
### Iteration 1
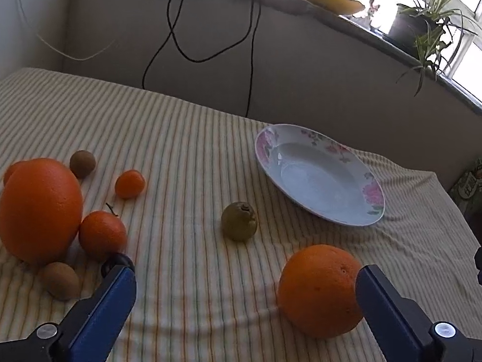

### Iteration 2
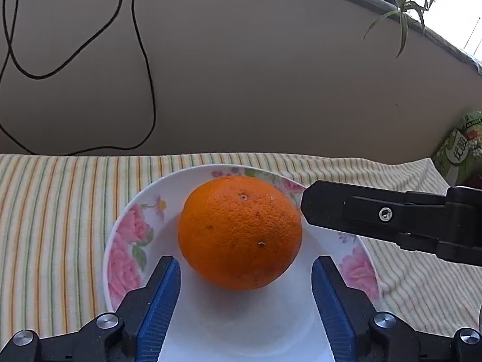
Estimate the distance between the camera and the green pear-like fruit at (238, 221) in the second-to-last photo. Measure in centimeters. 25.4
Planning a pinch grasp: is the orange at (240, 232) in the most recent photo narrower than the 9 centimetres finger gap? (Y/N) Y.
